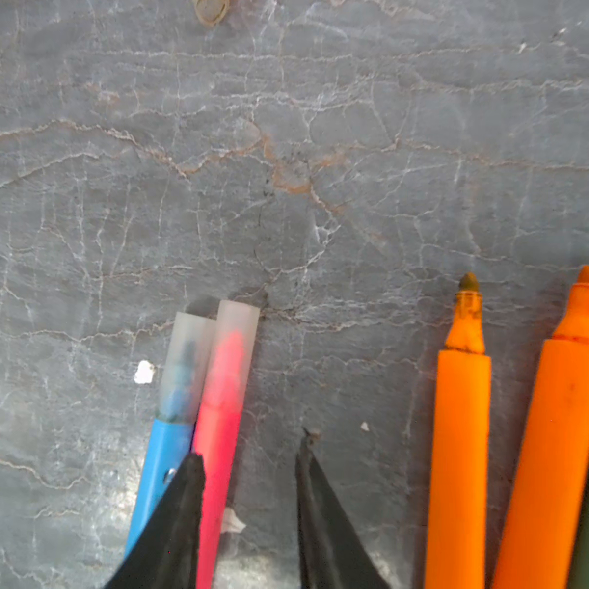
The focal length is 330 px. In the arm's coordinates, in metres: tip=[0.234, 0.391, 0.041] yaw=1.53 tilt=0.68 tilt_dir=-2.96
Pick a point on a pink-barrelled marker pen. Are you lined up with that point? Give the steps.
Pink-barrelled marker pen: at (220, 433)
Going straight down, the gripper lands at: (256, 446)
Offset right in the image: about -0.011 m
Offset up in the image: about 0.006 m
Image right, in the arm's axes = (cos(yaw), sin(yaw)) = (cos(1.53), sin(1.53)) = (0.041, 0.999)
Image up, in the arm's axes = (-sin(yaw), cos(yaw)) = (-0.999, 0.041)
Move = offset right * image right + offset up * image up = -0.011 * (0.041, 0.999) + 0.006 * (-0.999, 0.041) = (-0.006, -0.011) m
Target = tip + move = (0.234, 0.391) + (-0.006, -0.011) = (0.228, 0.380) m
Length of the move = sqrt((-0.006)^2 + (-0.011)^2) = 0.013 m
Lined up (within 0.02 m)? 0.013 < 0.02, so yes
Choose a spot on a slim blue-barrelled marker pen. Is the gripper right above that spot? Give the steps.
Slim blue-barrelled marker pen: at (163, 459)
Going straight down, the gripper lands at: (256, 446)
Offset right in the image: about -0.030 m
Offset up in the image: about -0.002 m
Image right, in the arm's axes = (cos(yaw), sin(yaw)) = (cos(1.53), sin(1.53)) = (0.041, 0.999)
Image up, in the arm's axes = (-sin(yaw), cos(yaw)) = (-0.999, 0.041)
Move = offset right * image right + offset up * image up = -0.030 * (0.041, 0.999) + (-0.002) * (-0.999, 0.041) = (0.001, -0.030) m
Target = tip + move = (0.234, 0.391) + (0.001, -0.030) = (0.235, 0.361) m
Length of the move = sqrt(0.001^2 + (-0.030)^2) = 0.030 m
Lined up (within 0.02 m)? 0.030 >= 0.02, so no
